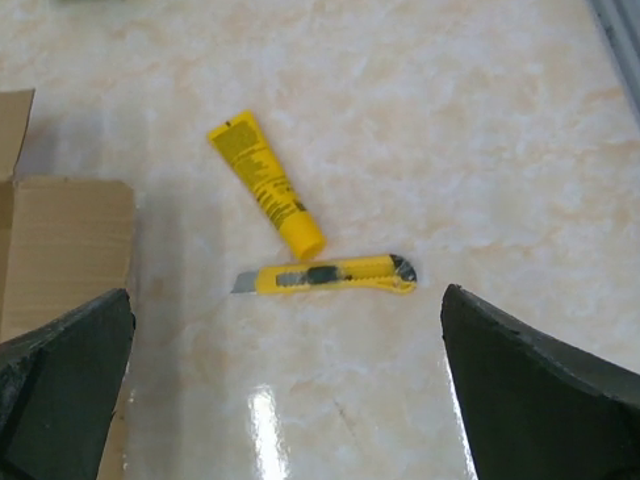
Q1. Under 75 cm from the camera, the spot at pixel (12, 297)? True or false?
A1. True

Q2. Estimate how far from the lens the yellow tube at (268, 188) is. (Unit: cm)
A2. Approximately 42.3 cm

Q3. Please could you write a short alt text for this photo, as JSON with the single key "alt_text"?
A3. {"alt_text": "A yellow tube and a yellow utility knife on a shiny, mottled surface, with a cardboard box at the left and dark gripper fingers below."}

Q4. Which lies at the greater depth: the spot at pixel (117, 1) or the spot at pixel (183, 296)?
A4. The spot at pixel (117, 1)

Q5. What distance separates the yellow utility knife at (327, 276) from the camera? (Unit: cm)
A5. Approximately 41.4 cm

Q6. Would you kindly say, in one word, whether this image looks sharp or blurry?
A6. Blurry

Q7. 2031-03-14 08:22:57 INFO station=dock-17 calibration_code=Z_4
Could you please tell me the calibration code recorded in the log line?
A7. The calibration code recorded in the log line is Z_4.

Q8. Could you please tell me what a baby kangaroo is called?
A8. A joey

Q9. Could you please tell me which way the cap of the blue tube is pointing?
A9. The tube is actually yellow, and its cap points down and to the right.

